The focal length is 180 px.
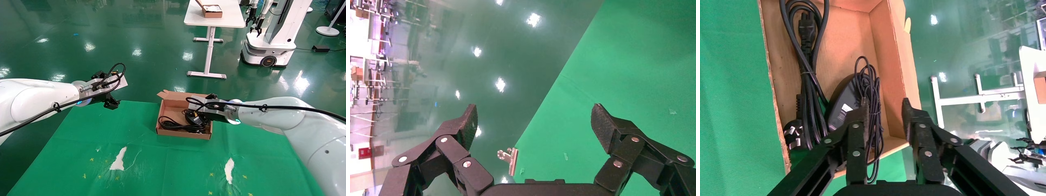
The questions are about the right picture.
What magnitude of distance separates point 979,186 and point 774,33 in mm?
251

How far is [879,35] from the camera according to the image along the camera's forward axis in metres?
0.303

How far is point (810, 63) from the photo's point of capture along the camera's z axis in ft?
0.740

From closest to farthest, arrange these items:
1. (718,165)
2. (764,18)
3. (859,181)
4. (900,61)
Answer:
(859,181) → (718,165) → (764,18) → (900,61)

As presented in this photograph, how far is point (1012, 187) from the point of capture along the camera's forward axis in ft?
0.219

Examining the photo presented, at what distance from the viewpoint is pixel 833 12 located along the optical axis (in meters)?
0.270

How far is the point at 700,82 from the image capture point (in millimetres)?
174

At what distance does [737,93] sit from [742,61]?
0.037 metres

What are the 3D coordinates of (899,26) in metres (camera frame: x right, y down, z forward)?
(0.041, -0.120, 0.292)

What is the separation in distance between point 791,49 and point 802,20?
0.134 feet

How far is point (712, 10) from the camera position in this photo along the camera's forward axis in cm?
18.6

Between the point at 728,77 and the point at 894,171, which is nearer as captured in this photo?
the point at 728,77

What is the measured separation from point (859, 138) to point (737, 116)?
0.547ft

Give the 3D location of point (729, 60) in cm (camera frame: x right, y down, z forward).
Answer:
(-15.5, -4.2, 19.0)

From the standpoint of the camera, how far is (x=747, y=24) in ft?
0.667

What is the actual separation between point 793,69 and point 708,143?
115mm

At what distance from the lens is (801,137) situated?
204mm

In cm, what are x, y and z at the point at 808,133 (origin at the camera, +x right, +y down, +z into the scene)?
(-7.6, 3.8, 20.4)

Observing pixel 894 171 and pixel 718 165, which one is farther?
pixel 894 171

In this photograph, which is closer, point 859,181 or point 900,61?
point 859,181

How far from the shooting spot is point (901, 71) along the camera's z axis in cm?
28.2

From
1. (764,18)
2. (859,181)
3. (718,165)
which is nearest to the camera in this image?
(859,181)
